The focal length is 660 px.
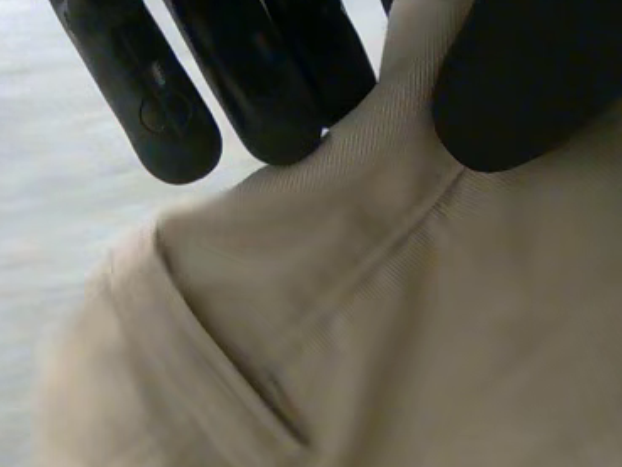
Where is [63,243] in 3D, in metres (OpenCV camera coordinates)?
(-0.234, 0.008, 0.647)

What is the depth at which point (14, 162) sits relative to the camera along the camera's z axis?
671mm

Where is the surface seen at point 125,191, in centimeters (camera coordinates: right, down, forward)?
(-19.3, -4.5, 70.7)

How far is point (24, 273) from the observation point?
2.018ft

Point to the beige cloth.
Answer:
(525, 351)

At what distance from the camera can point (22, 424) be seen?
0.549 m

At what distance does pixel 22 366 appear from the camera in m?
0.572

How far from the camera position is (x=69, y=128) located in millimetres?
721

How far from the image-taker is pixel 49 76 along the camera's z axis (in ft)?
2.456

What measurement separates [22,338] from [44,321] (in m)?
0.023

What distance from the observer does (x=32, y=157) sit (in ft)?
2.240

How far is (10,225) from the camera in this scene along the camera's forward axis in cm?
63.6
